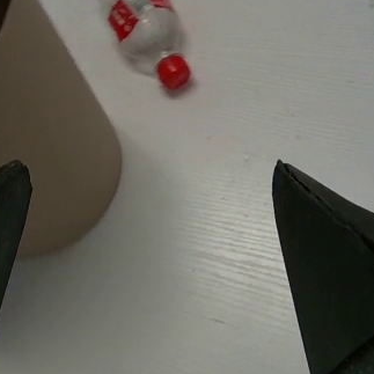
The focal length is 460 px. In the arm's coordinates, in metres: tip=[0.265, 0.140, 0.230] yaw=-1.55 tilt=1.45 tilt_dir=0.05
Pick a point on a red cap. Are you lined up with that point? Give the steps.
Red cap: pixel (174, 72)
Going straight down, the gripper lands at: (238, 301)
Offset right in the picture ~ -0.040 m
Offset up in the picture ~ 0.193 m
Picture right, in the arm's axes = (cos(yaw), sin(yaw)) = (cos(-1.55), sin(-1.55)) = (0.021, -1.000)
Picture up, in the arm's axes = (-sin(yaw), cos(yaw)) = (1.000, 0.021)
Move = offset right * picture right + offset up * picture up = -0.040 * (0.021, -1.000) + 0.193 * (1.000, 0.021) = (0.192, 0.044) m
Goal = tip + move = (0.265, 0.140) + (0.192, 0.044) = (0.457, 0.184) m
Distance to move = sqrt(0.192**2 + 0.044**2) = 0.197 m
Lined up (within 0.02 m)? 0.197 >= 0.02, so no
